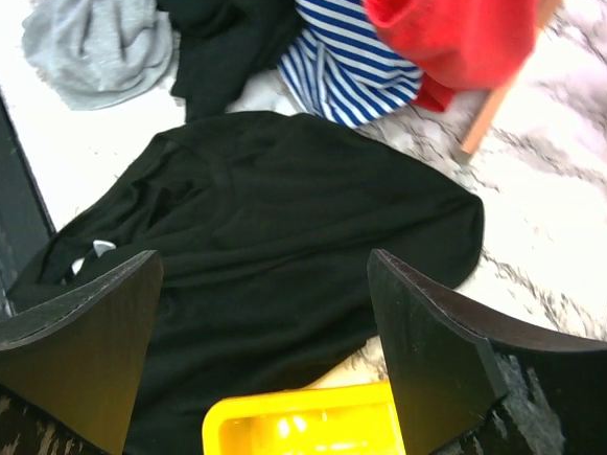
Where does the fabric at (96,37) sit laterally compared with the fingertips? 17.6 cm to the left, more or less.
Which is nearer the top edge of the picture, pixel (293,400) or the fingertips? The fingertips are nearer the top of the picture than pixel (293,400).
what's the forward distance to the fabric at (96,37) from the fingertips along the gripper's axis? Around 31.4 cm forward.
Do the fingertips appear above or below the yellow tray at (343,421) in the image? In the image, the fingertips are above the yellow tray at (343,421).
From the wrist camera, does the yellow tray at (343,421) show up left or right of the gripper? Easy: right.
